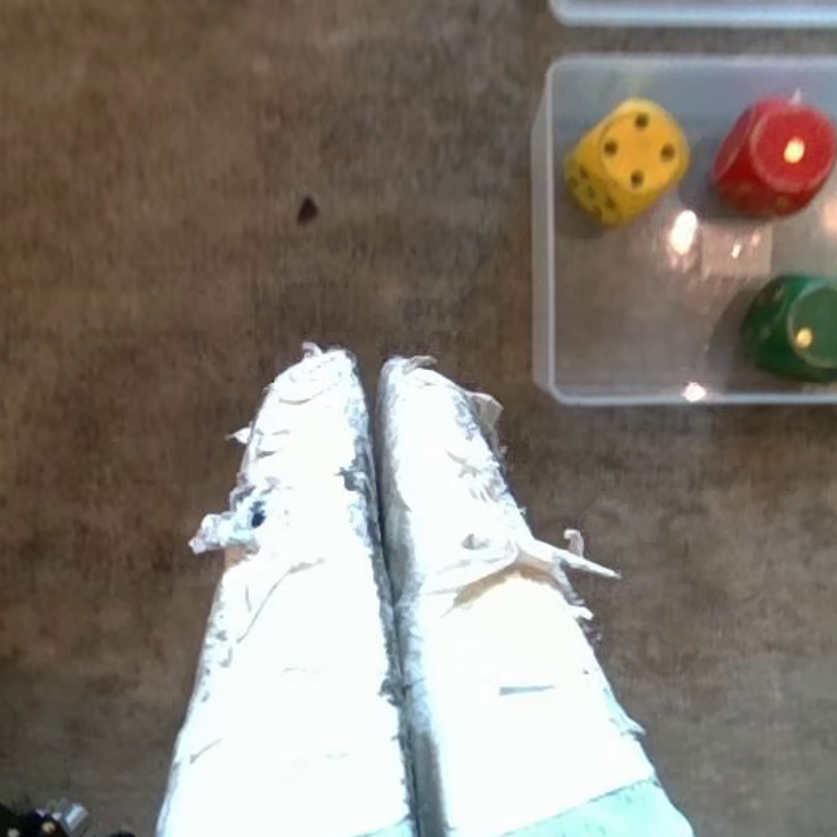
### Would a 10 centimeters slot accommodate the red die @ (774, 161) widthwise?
yes

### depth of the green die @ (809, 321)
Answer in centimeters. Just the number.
55.4

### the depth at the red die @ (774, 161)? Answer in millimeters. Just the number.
554

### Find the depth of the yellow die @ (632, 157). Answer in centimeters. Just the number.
55.1

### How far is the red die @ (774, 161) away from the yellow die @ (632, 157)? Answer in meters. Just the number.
0.079

